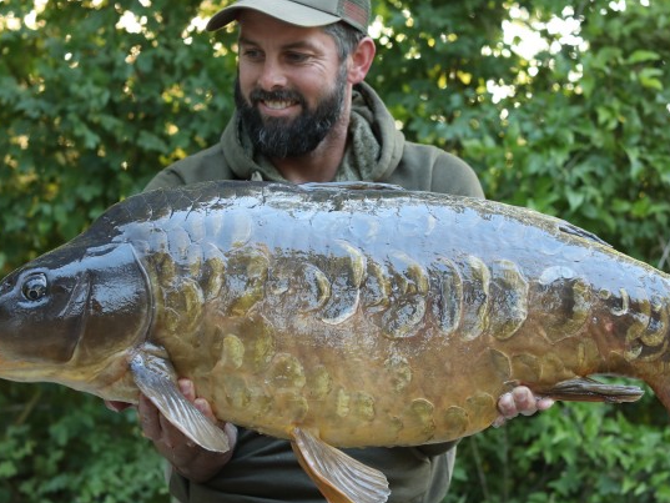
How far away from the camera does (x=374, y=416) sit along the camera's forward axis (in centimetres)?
209

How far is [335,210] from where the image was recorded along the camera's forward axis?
2.16 m

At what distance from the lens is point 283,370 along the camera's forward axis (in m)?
2.07

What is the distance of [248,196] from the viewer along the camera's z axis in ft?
7.13

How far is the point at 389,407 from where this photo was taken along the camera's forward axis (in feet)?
6.88

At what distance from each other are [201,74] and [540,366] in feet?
9.79

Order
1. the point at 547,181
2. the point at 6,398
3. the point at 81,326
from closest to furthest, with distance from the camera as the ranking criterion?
1. the point at 81,326
2. the point at 547,181
3. the point at 6,398

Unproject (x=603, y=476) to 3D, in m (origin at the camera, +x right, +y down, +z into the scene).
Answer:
(1.05, 0.88, 4.90)

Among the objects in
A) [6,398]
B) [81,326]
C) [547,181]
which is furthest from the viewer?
[6,398]

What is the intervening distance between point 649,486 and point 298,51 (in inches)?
110

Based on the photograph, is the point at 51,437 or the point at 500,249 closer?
the point at 500,249

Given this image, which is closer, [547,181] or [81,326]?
[81,326]

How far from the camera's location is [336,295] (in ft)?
6.86

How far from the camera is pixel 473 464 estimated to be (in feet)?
16.9

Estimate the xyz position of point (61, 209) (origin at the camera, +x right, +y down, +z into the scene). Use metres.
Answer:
(-1.05, -0.16, 4.91)

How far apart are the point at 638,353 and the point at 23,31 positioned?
135 inches

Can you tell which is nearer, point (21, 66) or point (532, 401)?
point (532, 401)

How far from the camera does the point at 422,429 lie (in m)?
2.13

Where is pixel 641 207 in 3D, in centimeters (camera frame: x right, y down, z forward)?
(120, -17, 489)

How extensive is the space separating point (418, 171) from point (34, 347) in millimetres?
1185

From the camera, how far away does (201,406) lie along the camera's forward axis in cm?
209

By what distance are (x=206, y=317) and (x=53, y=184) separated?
10.4ft

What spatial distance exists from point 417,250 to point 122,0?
318 centimetres
